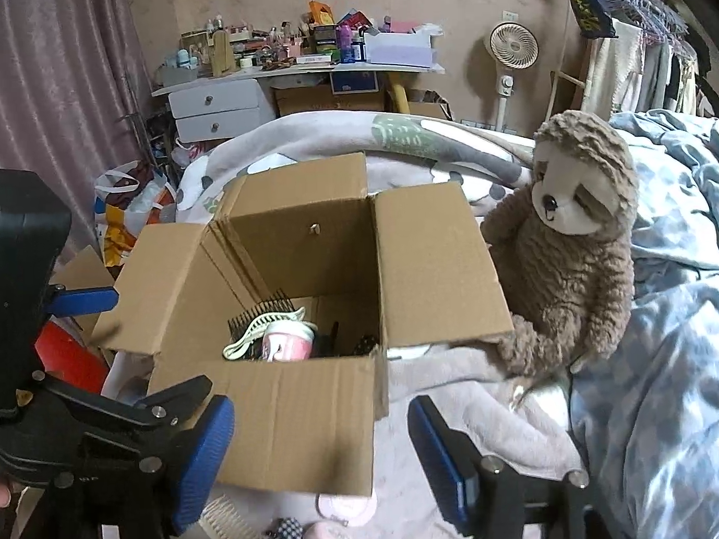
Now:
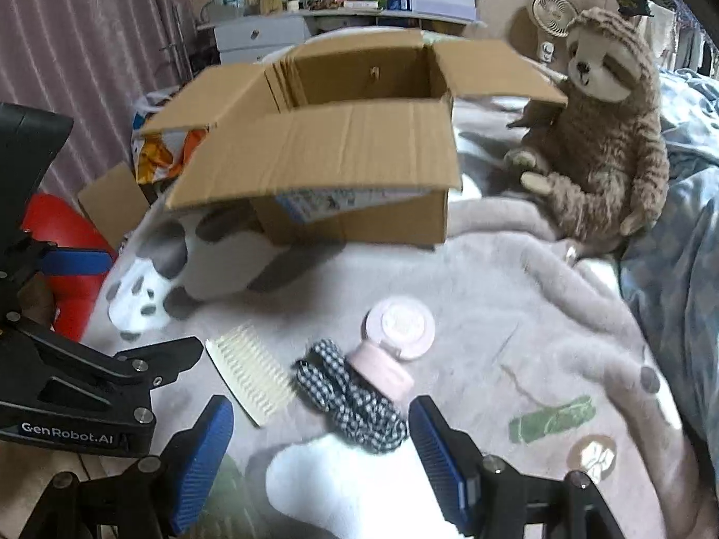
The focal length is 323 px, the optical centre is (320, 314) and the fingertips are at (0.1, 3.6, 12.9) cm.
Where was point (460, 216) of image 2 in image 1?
[405, 382]
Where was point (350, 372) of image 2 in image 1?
out of view
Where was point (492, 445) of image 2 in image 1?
out of view
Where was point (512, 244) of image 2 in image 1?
[455, 402]
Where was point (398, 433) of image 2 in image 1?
out of view
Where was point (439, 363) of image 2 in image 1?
[381, 525]
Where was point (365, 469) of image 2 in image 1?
out of view
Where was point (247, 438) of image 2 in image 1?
out of view
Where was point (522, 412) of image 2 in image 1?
out of view
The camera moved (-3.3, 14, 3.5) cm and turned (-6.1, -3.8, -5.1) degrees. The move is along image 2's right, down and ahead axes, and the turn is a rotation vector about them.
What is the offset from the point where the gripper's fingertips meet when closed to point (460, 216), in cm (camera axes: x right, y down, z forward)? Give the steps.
Match in image 1: (405, 382)
Lens distortion: too large to triangulate
Depth ≈ 28.9 cm
Right of the camera ≈ 14.0 cm
Down from the camera ≈ -9.7 cm
From the fingertips = (right, down, depth) − fingertips = (14.0, -9.7, 28.9) − (0.1, 3.6, 12.9) = (13.9, -13.3, 16.0) cm
Would closing now pinch that exact spot? no
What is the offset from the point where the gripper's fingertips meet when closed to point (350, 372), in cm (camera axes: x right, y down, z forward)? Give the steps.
Match in image 1: out of view, so can't triangulate
Depth ≈ 22.4 cm
Right of the camera = (x − centre x) × depth ÷ focal length = (350 − 320) × 22.4 ÷ 323 = 2.1 cm
Down from the camera = (y − centre y) × depth ÷ focal length = (372 − 314) × 22.4 ÷ 323 = 4.0 cm
From the fingertips = (right, down, depth) − fingertips = (2.1, 4.0, 22.4) − (0.1, 3.6, 12.9) = (2.0, 0.4, 9.5) cm
Would closing now pinch that exact spot? no
